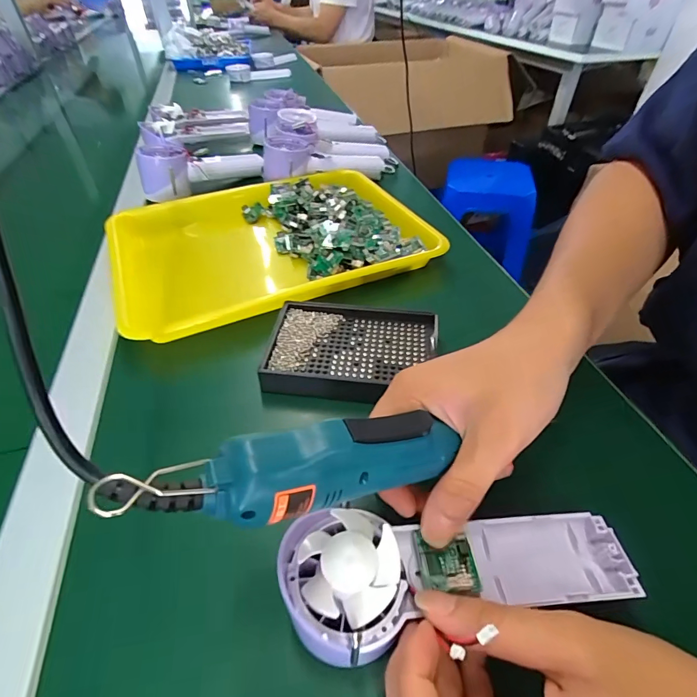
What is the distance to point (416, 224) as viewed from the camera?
1.512 feet

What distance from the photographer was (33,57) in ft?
3.598

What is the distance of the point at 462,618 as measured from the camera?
0.168 metres

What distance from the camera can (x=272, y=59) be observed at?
108.5 cm

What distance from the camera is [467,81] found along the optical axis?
4.171 feet

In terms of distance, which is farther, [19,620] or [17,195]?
[17,195]

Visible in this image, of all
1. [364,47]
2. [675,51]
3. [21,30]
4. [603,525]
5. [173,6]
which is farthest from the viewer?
[173,6]

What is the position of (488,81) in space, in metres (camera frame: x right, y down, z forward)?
(0.450, -0.860, 1.279)

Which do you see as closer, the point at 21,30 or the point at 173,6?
the point at 21,30

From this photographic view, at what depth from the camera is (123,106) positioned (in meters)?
2.261

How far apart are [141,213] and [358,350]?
33.5cm

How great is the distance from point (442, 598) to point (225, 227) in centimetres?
47.9

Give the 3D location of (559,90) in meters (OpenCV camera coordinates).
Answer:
(0.714, -0.871, 1.342)

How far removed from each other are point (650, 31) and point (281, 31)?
1.254 metres

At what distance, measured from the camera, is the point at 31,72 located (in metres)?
1.055

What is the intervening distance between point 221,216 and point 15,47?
1.014m

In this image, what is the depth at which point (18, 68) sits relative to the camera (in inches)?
39.20

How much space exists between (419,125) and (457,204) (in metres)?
0.291

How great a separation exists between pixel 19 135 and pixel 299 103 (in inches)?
32.38

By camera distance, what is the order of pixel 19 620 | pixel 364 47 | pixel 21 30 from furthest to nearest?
pixel 364 47 → pixel 21 30 → pixel 19 620

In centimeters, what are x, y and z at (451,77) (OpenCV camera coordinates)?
(32.0, -84.3, 123.7)

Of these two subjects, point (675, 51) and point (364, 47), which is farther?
point (364, 47)

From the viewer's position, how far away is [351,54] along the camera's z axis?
1.467m
